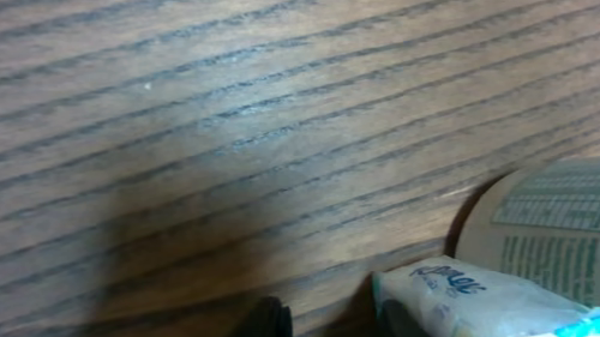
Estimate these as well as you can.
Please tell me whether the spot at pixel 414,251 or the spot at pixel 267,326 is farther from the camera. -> spot at pixel 414,251
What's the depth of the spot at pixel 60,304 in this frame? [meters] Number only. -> 0.088
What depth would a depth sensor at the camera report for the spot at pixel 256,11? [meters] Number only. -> 0.103
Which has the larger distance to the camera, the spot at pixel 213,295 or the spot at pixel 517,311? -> spot at pixel 213,295
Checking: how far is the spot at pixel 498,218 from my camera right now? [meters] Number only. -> 0.096
